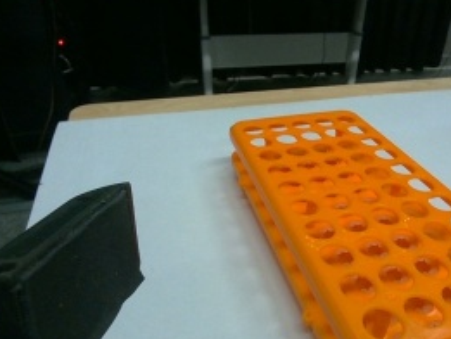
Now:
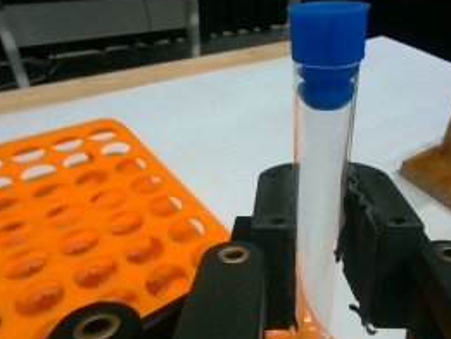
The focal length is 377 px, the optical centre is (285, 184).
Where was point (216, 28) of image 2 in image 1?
[370, 66]
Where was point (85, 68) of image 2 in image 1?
[254, 90]
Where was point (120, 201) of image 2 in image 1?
[369, 160]
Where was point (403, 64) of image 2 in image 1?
out of view
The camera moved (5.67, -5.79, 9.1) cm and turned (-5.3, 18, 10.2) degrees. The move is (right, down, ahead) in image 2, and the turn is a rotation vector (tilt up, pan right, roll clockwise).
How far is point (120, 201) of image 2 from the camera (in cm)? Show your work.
In image 1: (369, 160)
Lens distortion: small
With the camera's turn undone = (369, 160) rotated by (5.3, -18, -10.2) degrees = (241, 121)
Disparity in x = 241 - 120 = 121 px
Pixels from centre = 241 - 285 = -44 px
Depth = (focal length * move right - pixels from centre * move ahead) / disparity = (377 * 5.67 - (-44) * 9.1) / 121 = (2137.59 - (-400.4)) / 121 = 2537.99 / 121 = 21.0 cm
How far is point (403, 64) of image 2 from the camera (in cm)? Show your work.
In image 1: out of view, so can't triangulate
Depth by eye ≈ 55.9 cm
